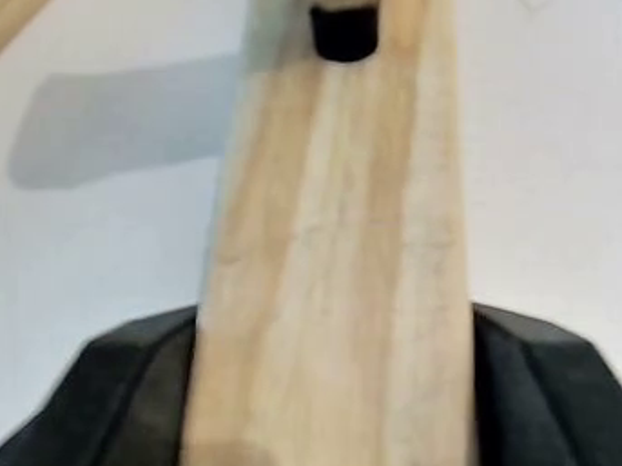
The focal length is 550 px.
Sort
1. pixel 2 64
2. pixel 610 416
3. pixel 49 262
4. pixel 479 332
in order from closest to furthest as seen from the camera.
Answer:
pixel 610 416 → pixel 479 332 → pixel 49 262 → pixel 2 64

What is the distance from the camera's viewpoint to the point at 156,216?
0.362ft

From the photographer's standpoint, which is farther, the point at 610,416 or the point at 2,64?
the point at 2,64

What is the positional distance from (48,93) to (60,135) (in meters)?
0.014

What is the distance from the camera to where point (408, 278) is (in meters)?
0.086

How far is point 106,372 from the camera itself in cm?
7.0

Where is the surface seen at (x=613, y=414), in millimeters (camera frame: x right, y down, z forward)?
(34, 20, 59)

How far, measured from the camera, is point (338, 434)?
2.92 inches

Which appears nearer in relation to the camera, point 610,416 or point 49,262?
point 610,416

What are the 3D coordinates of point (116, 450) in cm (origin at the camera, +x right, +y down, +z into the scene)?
(-2.2, 2.5, 6.1)

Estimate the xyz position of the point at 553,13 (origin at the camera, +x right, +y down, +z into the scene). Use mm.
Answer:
(53, -47, 125)

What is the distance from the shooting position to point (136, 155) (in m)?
0.119

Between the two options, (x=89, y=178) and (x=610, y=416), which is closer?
(x=610, y=416)

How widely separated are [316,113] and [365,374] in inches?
1.98

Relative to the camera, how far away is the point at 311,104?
0.347ft

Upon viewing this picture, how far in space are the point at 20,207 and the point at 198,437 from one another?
0.216ft

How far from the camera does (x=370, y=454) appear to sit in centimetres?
7.2

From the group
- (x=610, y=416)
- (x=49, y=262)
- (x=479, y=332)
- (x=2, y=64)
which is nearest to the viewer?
(x=610, y=416)

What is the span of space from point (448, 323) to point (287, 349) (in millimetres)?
25

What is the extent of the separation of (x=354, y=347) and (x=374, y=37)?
61 mm

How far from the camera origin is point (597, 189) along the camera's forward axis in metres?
0.102

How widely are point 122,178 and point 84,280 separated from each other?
0.023 m

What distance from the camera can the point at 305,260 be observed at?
0.089 m
